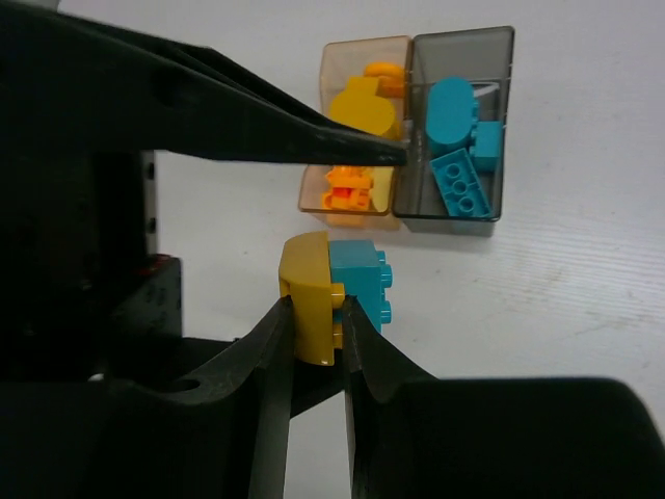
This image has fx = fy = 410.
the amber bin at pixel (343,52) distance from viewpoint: 372 millimetres.
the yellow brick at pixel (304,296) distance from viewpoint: 138 millimetres.
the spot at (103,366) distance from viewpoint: 124 millimetres.
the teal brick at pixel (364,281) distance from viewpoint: 149 millimetres.
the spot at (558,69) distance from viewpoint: 361 millimetres.
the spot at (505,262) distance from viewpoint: 344 millimetres.
